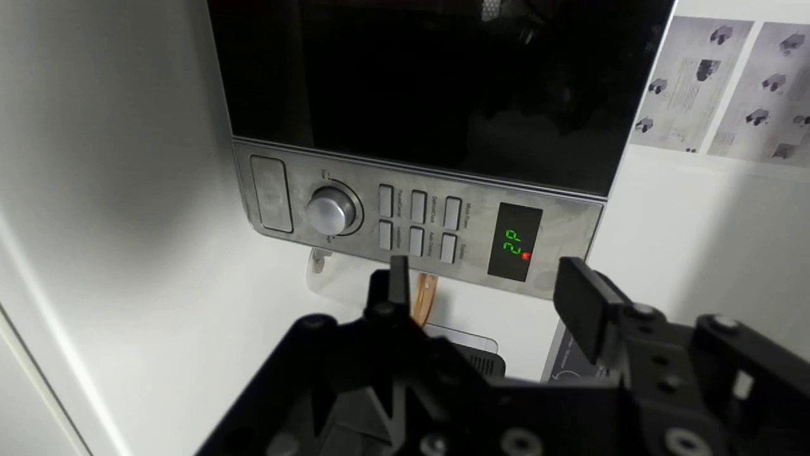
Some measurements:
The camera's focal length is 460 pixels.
> If you measured straight from the round knob at pixel column 331, row 212 to the lit green display at pixel column 516, row 240 with a ruler, what would you get?
A. 20.8 cm B. 12.0 cm
B.
